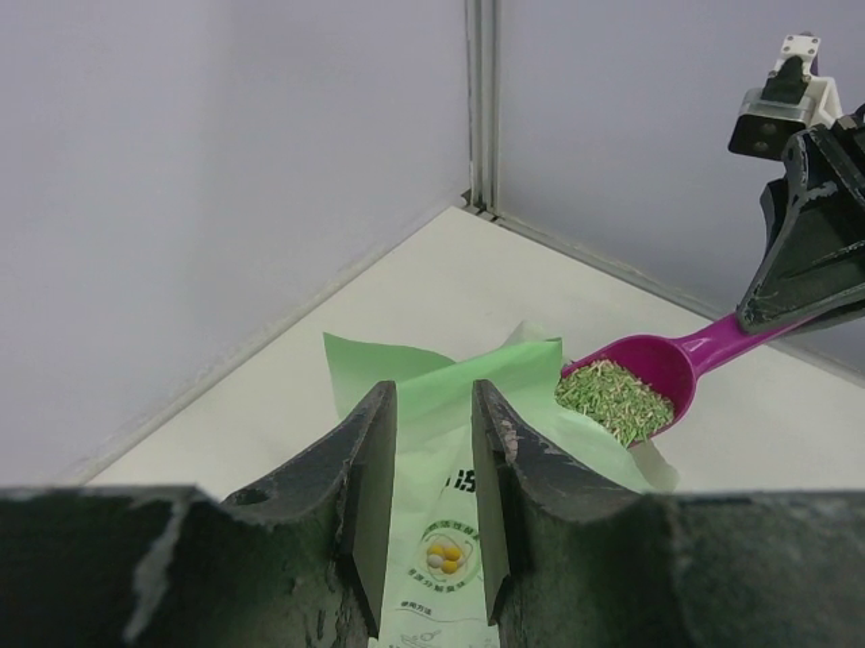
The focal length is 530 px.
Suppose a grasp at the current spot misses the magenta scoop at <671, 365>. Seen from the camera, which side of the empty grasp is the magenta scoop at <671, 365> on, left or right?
Right
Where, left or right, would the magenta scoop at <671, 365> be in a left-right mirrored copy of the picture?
Left
